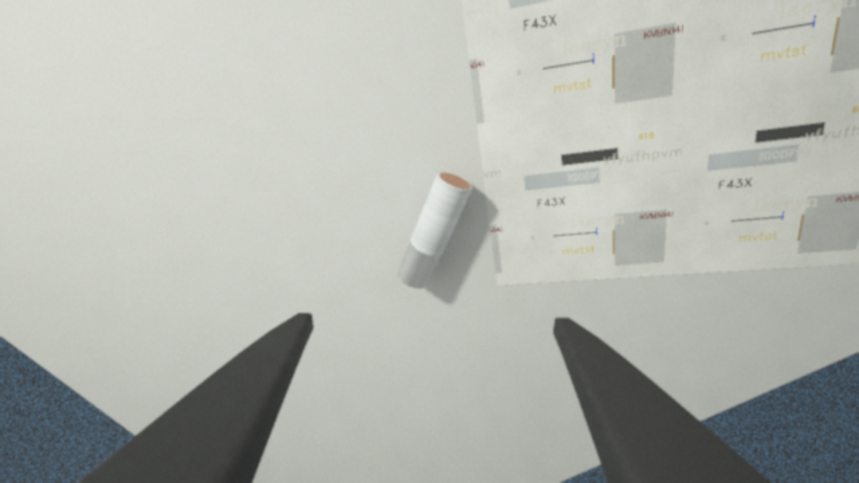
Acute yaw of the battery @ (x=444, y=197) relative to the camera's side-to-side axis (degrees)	69 degrees
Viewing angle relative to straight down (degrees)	27 degrees
